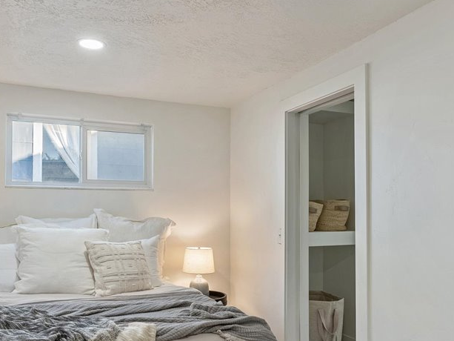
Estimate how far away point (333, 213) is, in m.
3.64
